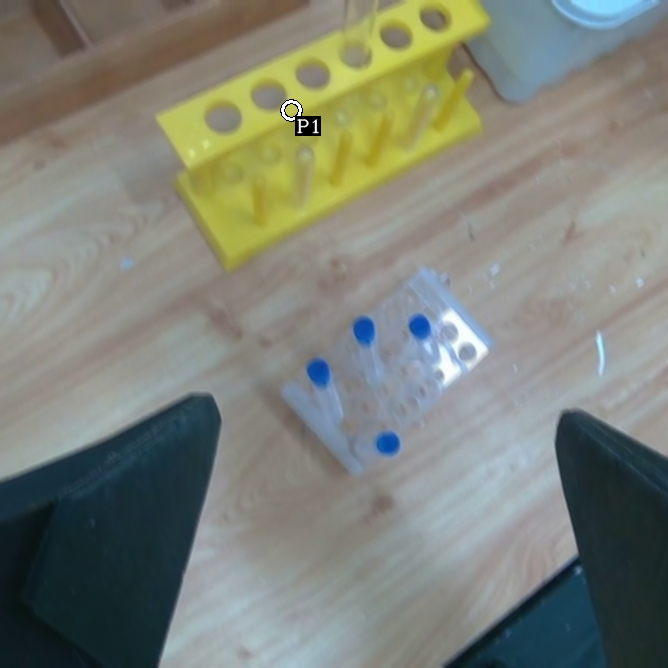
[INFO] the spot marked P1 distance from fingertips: 275 mm
